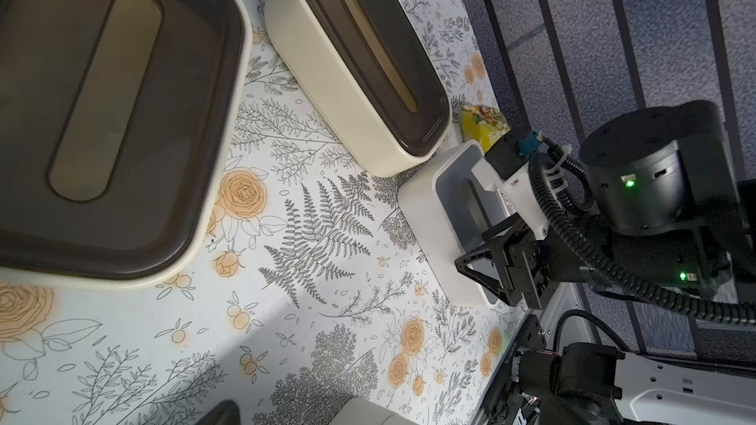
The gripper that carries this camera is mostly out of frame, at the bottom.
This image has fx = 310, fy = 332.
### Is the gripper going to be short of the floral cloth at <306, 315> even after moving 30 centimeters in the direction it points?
No

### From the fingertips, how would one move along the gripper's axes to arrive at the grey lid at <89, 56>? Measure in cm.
Left 15.2 centimeters / up 9.4 centimeters / forward 11.9 centimeters

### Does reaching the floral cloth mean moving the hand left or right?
Left

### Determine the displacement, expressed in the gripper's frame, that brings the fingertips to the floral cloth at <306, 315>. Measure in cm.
Left 7.3 centimeters / down 10.2 centimeters / forward 16.2 centimeters

